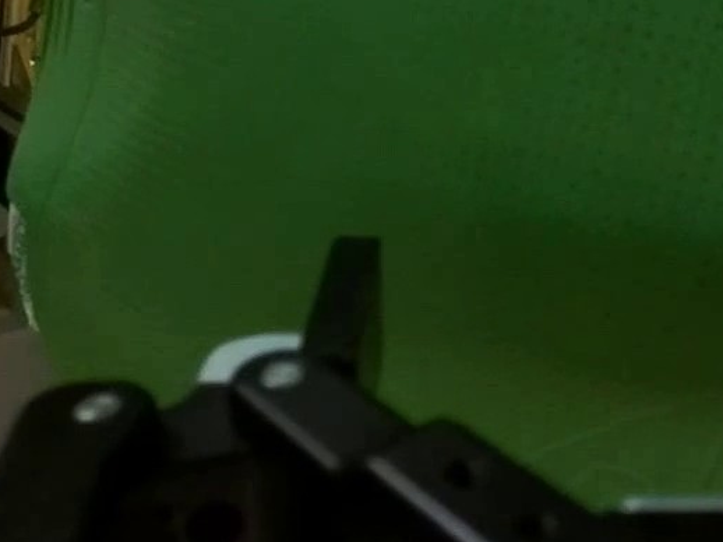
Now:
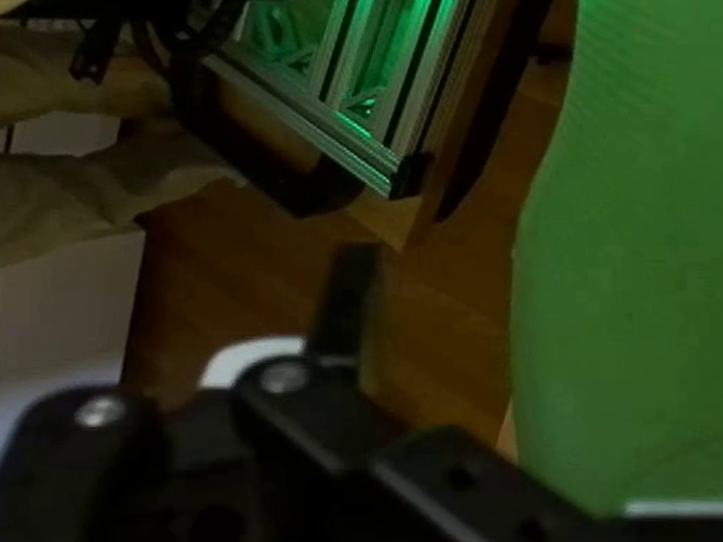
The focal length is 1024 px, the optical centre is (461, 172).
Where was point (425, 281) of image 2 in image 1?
hidden
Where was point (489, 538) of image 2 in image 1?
on the gripper
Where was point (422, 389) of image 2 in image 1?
hidden
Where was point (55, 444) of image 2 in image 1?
on the gripper
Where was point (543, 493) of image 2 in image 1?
on the gripper
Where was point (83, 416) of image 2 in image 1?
on the gripper
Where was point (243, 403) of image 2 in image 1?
on the gripper
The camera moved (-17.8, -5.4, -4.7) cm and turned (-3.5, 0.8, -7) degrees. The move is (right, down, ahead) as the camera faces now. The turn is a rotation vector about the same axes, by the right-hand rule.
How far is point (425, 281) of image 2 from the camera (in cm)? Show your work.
Match in image 1: hidden, so can't triangulate
Estimated depth: about 189.8 cm
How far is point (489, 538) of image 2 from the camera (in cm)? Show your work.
Match in image 1: it moves with the camera, so can't triangulate
Estimated depth: about 8.4 cm
